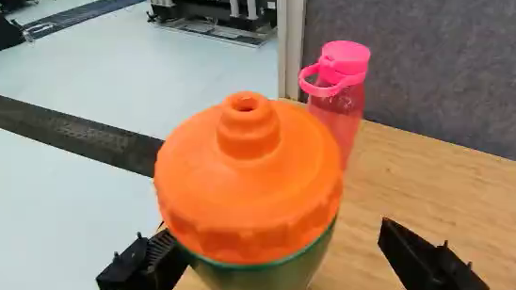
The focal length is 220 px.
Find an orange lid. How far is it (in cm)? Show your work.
Position in the image: (248, 170)
Edges: (167, 226), (332, 136)
Size in pixels = √((332 − 167)² + (226 − 136)²) = 188 px
Real size ≈ 10.5 cm
Distance = focal length × real size ÷ size in pixels = 220 × 10.5 ÷ 188 = 12.3 cm
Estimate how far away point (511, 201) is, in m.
0.32
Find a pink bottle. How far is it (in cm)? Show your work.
Position in the image: (335, 102)
Edges: (308, 100), (363, 106)
Size in pixels = √((363 − 308)² + (106 − 100)²) = 55 px
Real size ≈ 6.1 cm
Distance = focal length × real size ÷ size in pixels = 220 × 6.1 ÷ 55 = 24.4 cm
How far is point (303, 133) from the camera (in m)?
0.13
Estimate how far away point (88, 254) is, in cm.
93.7
